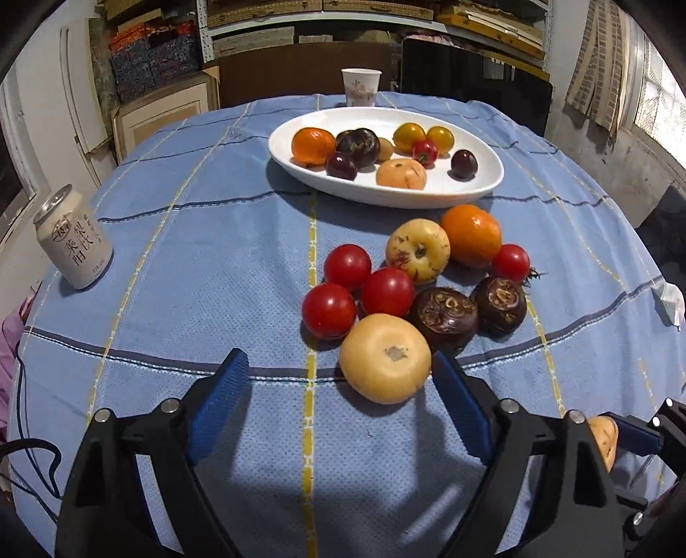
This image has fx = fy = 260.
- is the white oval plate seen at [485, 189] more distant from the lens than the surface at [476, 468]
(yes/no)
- yes
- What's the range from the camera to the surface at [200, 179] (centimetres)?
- About 26.7 centimetres.
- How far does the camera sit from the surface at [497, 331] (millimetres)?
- It's roughly 139 millimetres from the lens.
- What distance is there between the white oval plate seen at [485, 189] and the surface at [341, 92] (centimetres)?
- About 119.3 centimetres.
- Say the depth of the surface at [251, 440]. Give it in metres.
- It's about 0.111 metres away.
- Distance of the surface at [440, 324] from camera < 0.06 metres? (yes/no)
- no
